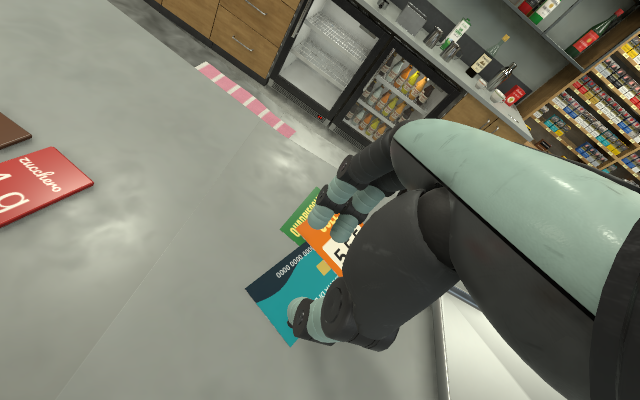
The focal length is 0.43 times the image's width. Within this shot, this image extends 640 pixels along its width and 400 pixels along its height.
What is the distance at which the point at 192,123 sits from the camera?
0.935ft

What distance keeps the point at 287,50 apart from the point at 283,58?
69 mm

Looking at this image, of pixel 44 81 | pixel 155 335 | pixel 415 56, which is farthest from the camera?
pixel 415 56

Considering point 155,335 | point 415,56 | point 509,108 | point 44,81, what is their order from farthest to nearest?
point 509,108 → point 415,56 → point 44,81 → point 155,335

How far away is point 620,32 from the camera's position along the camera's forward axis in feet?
6.217

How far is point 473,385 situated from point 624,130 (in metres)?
2.904

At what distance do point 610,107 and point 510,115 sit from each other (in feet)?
2.368

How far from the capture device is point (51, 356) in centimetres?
14.8

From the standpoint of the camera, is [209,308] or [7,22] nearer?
[209,308]

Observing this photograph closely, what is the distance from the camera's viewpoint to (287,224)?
273mm

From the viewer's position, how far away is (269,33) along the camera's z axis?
2066 mm

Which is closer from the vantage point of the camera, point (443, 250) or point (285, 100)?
point (443, 250)

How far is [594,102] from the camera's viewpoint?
2.089 meters

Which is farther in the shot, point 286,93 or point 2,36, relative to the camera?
point 286,93

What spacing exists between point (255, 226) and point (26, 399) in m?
0.160

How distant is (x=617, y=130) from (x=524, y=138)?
1025 mm

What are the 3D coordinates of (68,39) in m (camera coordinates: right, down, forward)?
(-0.231, -0.147, 0.266)

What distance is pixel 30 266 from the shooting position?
164 millimetres

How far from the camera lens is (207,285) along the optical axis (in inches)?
8.12

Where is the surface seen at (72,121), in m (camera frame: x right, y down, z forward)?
(-0.191, -0.061, 0.224)

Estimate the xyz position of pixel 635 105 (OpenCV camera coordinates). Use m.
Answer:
(2.214, -0.663, 2.036)

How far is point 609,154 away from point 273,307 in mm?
3101

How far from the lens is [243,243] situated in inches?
9.42
